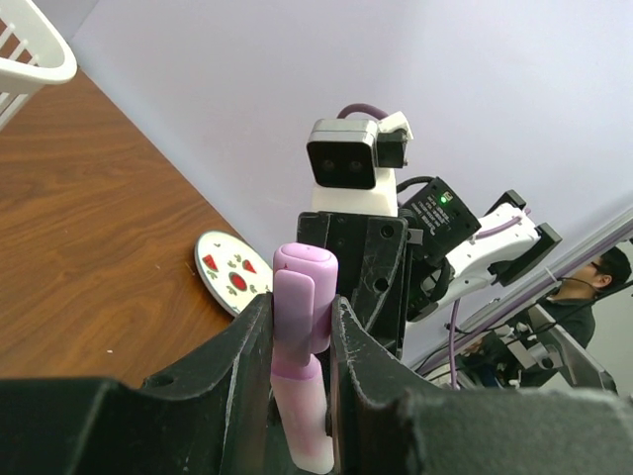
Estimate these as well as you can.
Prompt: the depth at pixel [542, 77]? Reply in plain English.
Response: Pixel [542, 77] sits 70.2cm from the camera.

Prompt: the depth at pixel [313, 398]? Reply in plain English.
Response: Pixel [313, 398] sits 16.3cm from the camera.

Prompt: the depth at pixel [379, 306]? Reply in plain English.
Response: Pixel [379, 306] sits 21.0cm from the camera.

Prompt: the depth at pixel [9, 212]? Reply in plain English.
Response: Pixel [9, 212] sits 40.5cm from the camera.

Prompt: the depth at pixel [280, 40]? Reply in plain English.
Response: Pixel [280, 40] sits 75.2cm from the camera.

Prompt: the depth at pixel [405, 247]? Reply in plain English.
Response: Pixel [405, 247] sits 23.2cm from the camera.

